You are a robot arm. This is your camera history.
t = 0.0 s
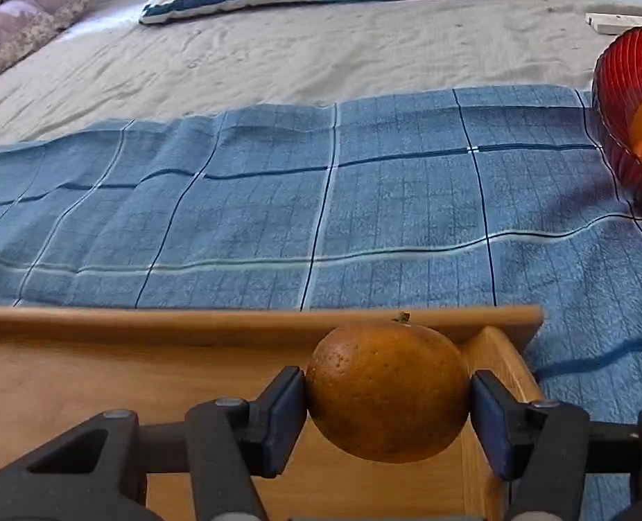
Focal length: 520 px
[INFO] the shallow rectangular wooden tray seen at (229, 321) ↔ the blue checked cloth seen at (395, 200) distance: 15.0 cm
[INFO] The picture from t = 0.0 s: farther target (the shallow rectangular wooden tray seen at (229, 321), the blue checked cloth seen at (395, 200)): the blue checked cloth
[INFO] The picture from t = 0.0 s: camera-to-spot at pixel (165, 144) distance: 46.1 cm
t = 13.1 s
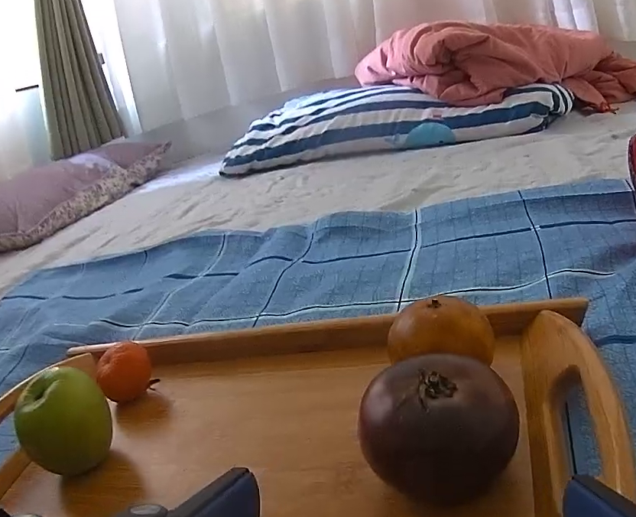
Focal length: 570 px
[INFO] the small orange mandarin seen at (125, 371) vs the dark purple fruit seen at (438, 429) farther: the small orange mandarin
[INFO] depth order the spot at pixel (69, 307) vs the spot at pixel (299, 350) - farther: the spot at pixel (69, 307)
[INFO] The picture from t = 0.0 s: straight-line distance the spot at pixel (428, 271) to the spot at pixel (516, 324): 7.7 cm
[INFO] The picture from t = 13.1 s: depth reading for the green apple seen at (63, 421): 27.1 cm
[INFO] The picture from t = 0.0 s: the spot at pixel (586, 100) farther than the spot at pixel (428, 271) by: 9.7 cm
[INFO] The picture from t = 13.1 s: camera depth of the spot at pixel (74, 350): 42.0 cm
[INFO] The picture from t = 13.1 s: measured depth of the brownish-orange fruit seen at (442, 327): 26.5 cm
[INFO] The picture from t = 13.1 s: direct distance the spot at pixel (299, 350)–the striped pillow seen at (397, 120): 78.3 cm
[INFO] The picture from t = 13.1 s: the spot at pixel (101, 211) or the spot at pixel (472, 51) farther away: the spot at pixel (101, 211)
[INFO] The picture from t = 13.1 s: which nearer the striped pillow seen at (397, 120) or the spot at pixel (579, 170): the spot at pixel (579, 170)
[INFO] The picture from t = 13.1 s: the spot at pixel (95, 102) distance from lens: 165.9 cm
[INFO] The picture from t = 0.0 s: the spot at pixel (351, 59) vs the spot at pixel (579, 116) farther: the spot at pixel (351, 59)
